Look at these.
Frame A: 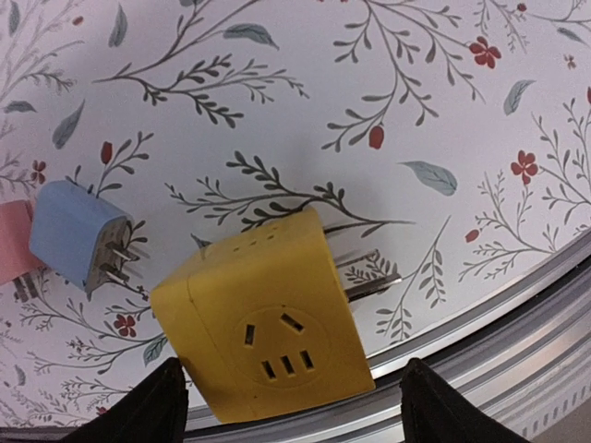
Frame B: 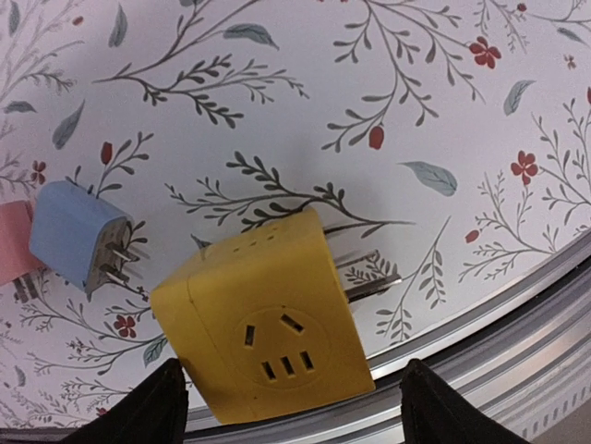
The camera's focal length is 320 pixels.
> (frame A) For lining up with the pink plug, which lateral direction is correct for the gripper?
left
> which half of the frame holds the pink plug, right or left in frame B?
left
